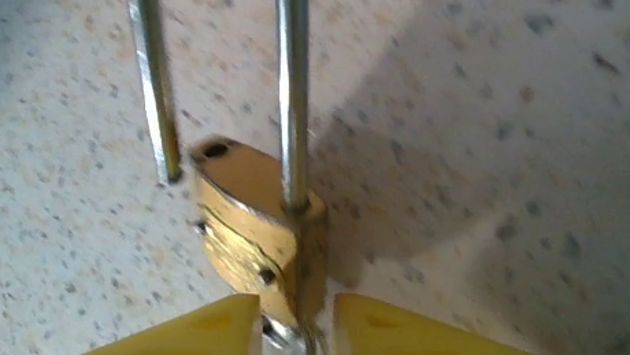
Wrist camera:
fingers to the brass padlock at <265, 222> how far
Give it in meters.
About 0.019m from the brass padlock at <265, 222>.
